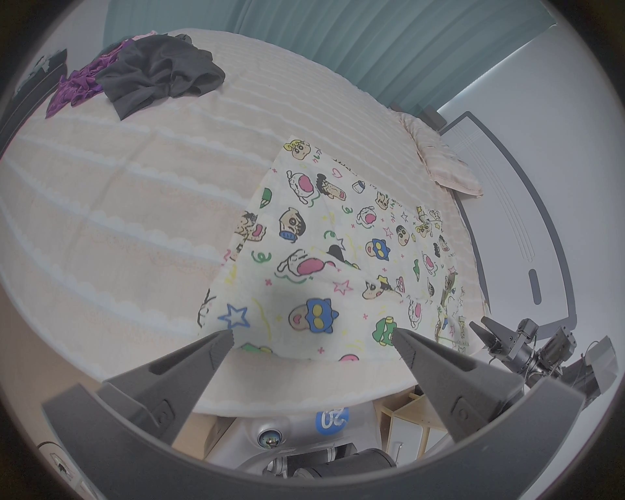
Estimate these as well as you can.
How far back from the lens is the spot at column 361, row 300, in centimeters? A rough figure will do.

21 centimeters

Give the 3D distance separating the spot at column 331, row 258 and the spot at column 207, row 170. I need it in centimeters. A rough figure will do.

20 centimeters

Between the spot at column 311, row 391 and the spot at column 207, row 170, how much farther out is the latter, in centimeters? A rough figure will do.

3 centimeters

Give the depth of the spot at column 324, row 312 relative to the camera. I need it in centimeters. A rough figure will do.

18 centimeters

